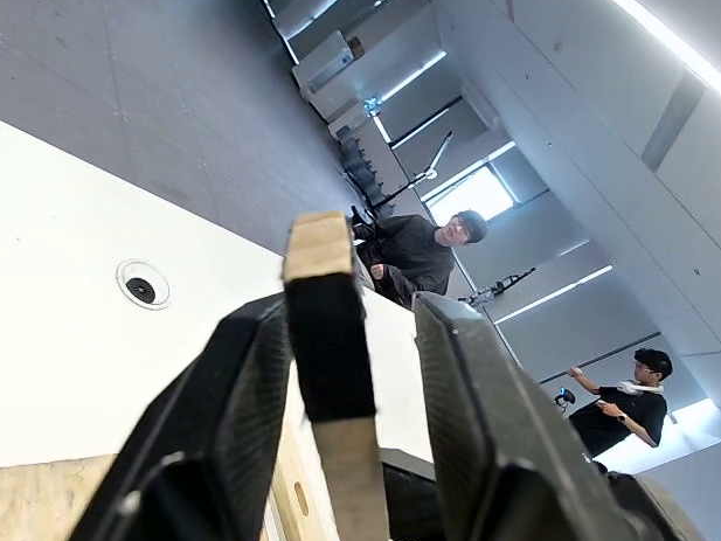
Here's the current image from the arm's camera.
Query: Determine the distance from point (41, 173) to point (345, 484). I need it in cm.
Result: around 39.8 centimetres
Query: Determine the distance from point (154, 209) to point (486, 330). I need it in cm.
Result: around 45.8 centimetres
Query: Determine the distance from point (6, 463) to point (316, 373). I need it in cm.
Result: around 25.5 centimetres
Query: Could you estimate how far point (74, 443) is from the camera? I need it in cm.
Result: around 23.7 centimetres
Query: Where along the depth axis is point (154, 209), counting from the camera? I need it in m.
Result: around 0.432 metres
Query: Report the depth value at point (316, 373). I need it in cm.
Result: around 7.0 centimetres
